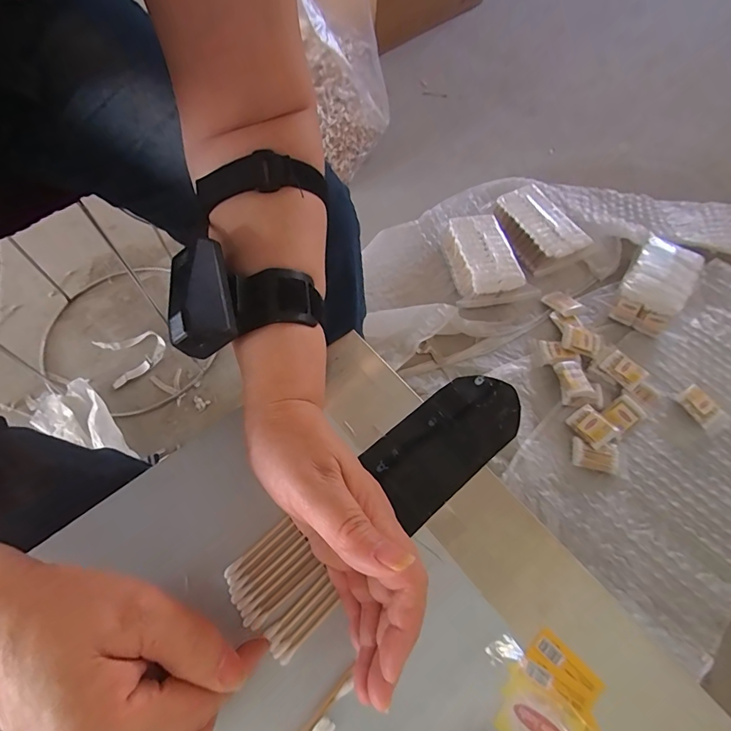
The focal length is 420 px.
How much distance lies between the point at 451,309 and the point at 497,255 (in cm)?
15.9

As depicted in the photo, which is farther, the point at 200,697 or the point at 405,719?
the point at 405,719

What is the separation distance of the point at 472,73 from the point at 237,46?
4.637ft

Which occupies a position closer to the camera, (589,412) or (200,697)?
(200,697)

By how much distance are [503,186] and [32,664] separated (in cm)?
113.5

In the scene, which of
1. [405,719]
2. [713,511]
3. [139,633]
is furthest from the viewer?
[713,511]

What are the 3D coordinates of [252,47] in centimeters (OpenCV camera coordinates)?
(-6.2, -17.5, 23.1)

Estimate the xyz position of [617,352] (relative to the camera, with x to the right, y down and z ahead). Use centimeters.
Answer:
(50.4, -2.6, 83.9)

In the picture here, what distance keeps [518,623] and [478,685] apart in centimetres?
4.0

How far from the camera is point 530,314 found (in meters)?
0.888

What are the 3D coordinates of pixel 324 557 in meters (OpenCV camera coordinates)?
(-0.024, 0.110, 0.242)

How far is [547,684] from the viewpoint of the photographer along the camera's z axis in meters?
0.231

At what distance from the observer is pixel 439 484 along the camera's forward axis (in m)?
0.285

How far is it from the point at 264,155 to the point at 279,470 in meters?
0.200

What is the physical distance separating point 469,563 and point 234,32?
331mm

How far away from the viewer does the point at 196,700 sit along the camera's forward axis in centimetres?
18.4

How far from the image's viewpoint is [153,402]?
797 mm

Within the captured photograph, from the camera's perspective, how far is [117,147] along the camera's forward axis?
0.361m

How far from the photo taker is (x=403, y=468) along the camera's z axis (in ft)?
0.949

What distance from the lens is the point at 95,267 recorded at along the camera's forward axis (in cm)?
91.3

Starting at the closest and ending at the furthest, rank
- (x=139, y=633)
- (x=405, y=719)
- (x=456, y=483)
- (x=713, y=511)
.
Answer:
1. (x=139, y=633)
2. (x=405, y=719)
3. (x=456, y=483)
4. (x=713, y=511)

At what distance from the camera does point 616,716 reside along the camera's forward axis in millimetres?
227

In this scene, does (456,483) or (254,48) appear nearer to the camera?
(254,48)
